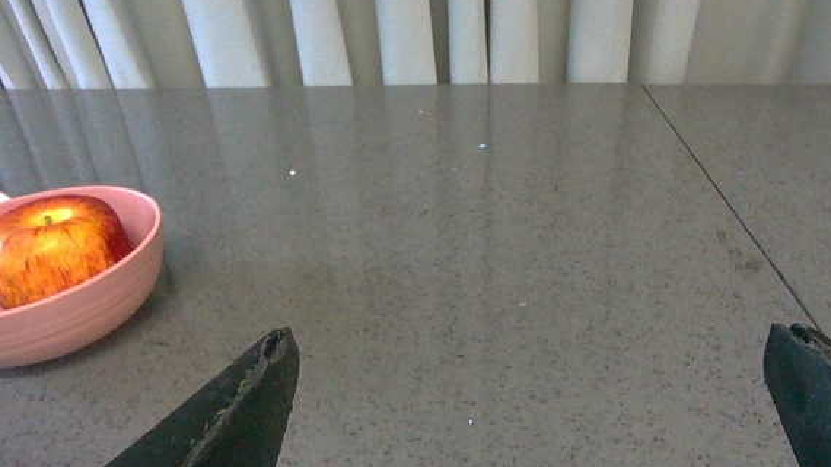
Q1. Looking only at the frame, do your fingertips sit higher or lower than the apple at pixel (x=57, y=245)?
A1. lower

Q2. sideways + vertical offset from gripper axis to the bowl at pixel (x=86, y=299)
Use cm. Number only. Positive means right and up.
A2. (-20.5, -11.9)

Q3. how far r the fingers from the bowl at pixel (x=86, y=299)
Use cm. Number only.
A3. 28.5

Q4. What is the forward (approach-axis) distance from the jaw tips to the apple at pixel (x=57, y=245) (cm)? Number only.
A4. 19.3

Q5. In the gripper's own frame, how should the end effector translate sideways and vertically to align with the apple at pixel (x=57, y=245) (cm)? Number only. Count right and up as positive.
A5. (-23.9, -11.0)

